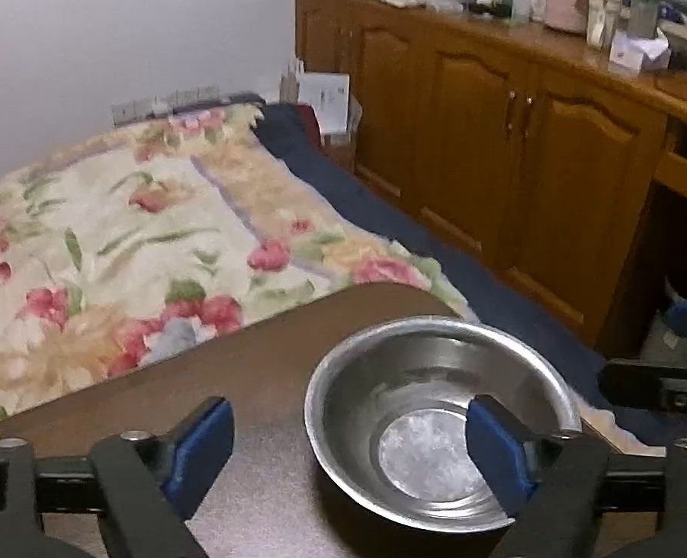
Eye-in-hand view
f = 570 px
Depth-wise, the spot at pixel (338, 9) exceeds the spot at pixel (394, 465) by 1581 millimeters.
Out of the spot at pixel (284, 142) and the spot at pixel (133, 254), the one further from the camera is the spot at pixel (284, 142).
A string stretched from the spot at pixel (585, 119) to the spot at pixel (338, 9) would measure 1071 millimeters.
